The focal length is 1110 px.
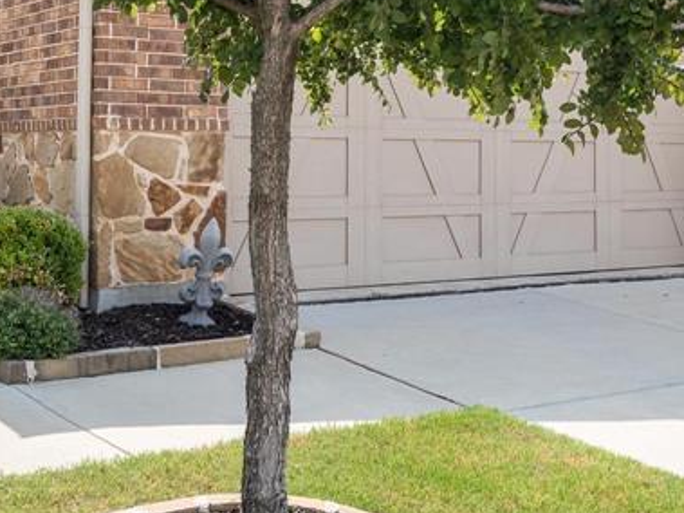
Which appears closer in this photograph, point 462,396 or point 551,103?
point 462,396

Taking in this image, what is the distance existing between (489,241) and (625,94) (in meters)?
6.52

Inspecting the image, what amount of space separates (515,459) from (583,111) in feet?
7.47

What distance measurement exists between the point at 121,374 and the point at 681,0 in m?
4.27

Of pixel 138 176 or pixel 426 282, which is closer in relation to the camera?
pixel 138 176

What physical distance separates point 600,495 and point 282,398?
5.93ft

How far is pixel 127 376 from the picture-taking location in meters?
6.42

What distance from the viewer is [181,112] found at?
770 cm

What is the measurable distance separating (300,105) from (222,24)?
453 cm

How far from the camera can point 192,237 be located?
307 inches

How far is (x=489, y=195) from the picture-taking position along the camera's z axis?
9.66 metres

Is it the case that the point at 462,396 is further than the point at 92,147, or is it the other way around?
the point at 92,147

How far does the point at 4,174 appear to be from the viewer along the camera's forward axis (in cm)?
863

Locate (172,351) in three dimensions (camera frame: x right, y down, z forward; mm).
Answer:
(-1022, 564, 6670)

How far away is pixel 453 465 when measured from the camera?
497cm

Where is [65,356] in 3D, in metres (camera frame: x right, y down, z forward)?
(-1.60, 0.58, 6.36)

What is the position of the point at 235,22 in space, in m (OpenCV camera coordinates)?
(-0.36, -0.79, 3.67)

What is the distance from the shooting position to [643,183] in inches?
422

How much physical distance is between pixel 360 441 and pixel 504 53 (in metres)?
2.76

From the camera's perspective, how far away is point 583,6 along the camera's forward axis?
2980mm

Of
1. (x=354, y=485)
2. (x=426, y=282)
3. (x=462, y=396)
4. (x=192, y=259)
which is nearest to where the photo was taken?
(x=354, y=485)

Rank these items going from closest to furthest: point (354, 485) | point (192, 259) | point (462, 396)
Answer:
point (354, 485), point (462, 396), point (192, 259)

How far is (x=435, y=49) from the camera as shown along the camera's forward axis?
3.16 metres
